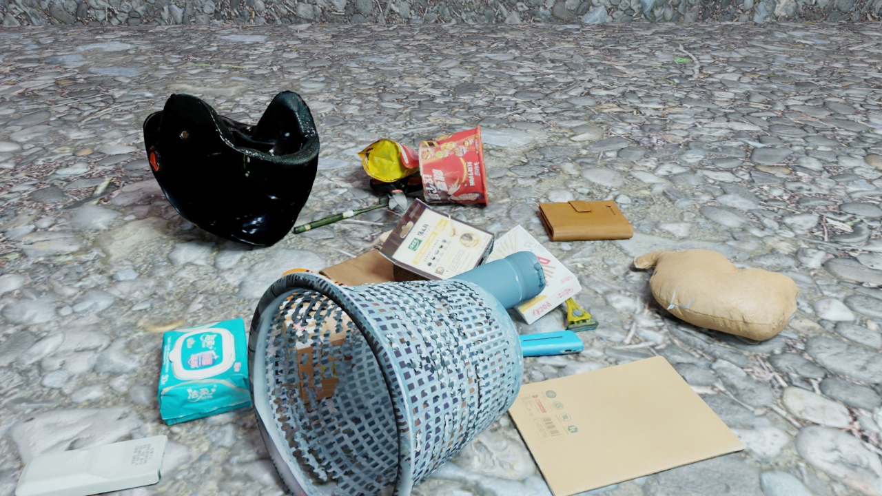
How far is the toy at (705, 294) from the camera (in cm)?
82.9
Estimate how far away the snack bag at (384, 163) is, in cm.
118.5
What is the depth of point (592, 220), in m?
1.019
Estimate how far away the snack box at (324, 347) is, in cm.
71.5
